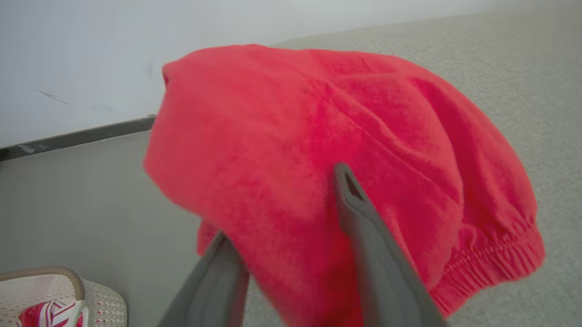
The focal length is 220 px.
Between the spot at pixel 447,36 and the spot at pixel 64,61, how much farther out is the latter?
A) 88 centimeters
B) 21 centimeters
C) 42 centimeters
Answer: B
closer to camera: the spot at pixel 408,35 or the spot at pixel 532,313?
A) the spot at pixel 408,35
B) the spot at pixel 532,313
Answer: B
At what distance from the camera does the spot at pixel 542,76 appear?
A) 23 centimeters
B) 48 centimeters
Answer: A
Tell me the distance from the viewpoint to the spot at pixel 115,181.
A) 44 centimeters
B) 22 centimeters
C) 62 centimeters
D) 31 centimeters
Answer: C
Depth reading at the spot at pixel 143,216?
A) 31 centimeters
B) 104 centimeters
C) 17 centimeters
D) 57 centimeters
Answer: D
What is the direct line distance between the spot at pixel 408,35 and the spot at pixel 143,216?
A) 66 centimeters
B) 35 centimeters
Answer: A
